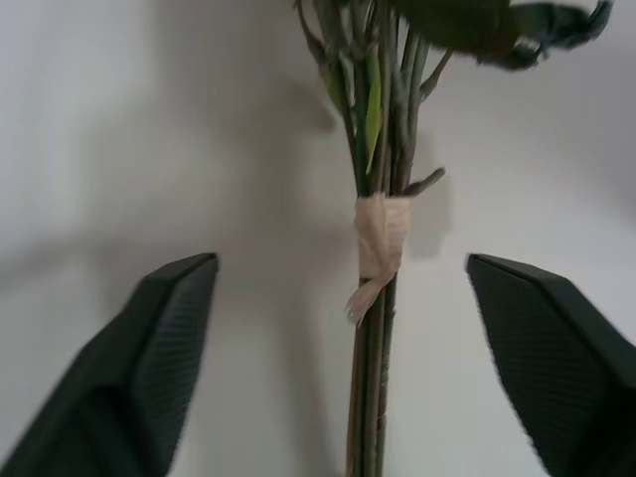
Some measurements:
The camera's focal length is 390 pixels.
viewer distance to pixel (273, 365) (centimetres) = 12
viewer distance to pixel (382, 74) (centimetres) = 10
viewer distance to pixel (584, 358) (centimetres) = 6
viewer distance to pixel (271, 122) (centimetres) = 12
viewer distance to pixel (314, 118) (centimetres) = 12
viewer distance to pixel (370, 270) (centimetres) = 10
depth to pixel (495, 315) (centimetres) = 9
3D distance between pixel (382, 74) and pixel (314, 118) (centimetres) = 3
